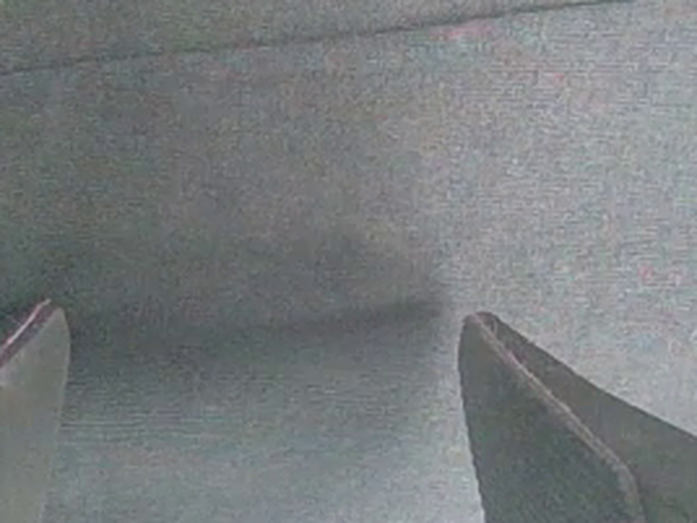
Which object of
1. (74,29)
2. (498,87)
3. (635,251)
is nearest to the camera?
(74,29)

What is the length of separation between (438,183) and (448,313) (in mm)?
25

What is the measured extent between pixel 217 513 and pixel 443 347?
4.8 cm

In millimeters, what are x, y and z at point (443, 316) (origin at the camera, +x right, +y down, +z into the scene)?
(15, 9, 166)

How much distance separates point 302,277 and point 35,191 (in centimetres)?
4.2

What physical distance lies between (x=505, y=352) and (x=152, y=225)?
51 millimetres

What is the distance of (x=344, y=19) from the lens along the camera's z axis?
0.437 ft

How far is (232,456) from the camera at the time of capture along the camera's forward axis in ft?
0.555

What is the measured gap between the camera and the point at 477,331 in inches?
5.57

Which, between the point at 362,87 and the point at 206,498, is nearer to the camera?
the point at 362,87

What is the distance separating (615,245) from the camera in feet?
0.553

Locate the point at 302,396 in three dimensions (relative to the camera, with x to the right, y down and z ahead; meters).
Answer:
(-0.008, 0.022, 0.167)

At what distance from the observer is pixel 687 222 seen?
0.170 m

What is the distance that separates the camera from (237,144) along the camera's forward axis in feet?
0.454

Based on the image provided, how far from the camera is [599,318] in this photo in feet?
0.579

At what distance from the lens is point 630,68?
151 millimetres

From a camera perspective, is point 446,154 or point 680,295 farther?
point 680,295

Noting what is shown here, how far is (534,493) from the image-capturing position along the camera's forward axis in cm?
11.1

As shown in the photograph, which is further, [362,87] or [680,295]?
[680,295]

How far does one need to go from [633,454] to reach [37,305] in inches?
3.32

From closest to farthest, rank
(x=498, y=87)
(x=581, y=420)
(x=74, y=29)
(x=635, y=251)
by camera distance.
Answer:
(x=581, y=420) < (x=74, y=29) < (x=498, y=87) < (x=635, y=251)

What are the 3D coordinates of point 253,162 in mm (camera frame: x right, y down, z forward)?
(-13, -14, 141)

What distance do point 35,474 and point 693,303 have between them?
0.372 feet
